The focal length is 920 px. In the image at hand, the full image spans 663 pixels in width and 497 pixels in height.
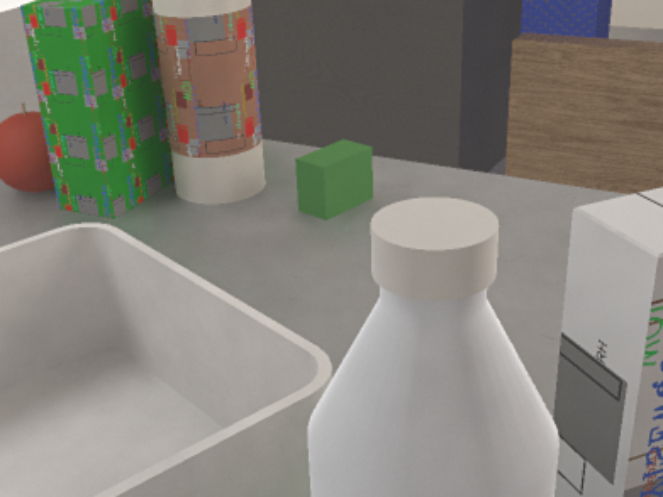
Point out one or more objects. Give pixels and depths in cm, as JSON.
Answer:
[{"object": "bottle", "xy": [204, 21], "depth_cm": 68.6}, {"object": "block", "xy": [334, 178], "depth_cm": 70.6}]

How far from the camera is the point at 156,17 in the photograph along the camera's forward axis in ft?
2.31

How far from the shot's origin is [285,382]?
411 mm

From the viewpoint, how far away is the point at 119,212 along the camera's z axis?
73.4cm

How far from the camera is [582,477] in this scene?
302 millimetres

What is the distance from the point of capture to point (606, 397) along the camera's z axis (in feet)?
0.92
